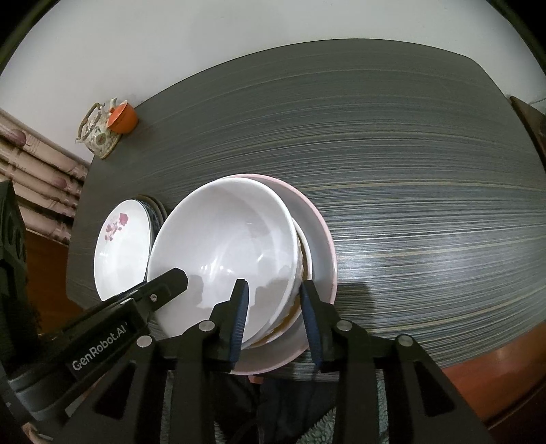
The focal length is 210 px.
From this vantage point, how far off is the dark table at x=409, y=170, in millimeters? Number only. -> 201
From this vantage point, how far off is pixel x=123, y=134, in millimeters? Number only. -> 440
From this vantage point, how far off is pixel x=237, y=232, in millimeters? Number only. -> 161
From this vantage point, how far off is pixel x=197, y=119, in millimeters? Number only. -> 332
